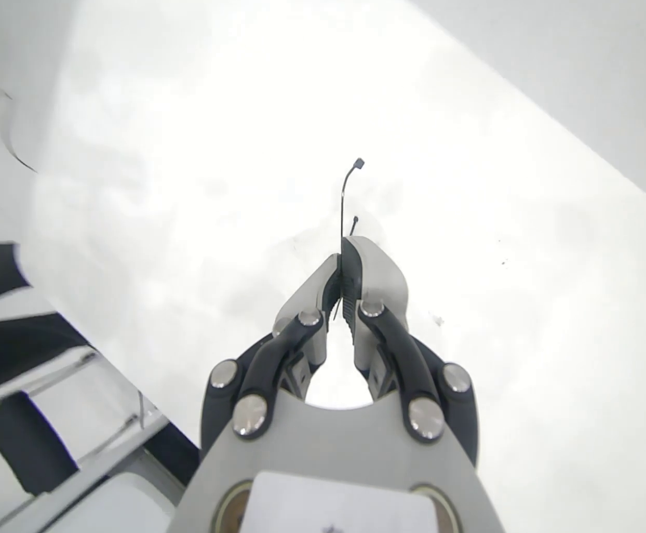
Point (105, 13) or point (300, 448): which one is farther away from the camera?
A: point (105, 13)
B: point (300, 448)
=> A
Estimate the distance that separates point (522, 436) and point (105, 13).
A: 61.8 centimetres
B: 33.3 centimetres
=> A
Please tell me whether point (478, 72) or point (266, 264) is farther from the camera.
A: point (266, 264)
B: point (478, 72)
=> A
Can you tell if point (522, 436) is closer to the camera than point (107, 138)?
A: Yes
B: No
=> A
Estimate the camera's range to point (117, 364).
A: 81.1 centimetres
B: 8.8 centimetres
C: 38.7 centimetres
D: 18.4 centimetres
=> C
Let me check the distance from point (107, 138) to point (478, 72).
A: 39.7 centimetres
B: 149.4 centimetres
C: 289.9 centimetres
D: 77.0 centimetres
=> A
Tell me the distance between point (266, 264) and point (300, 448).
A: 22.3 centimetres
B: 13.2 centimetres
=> A
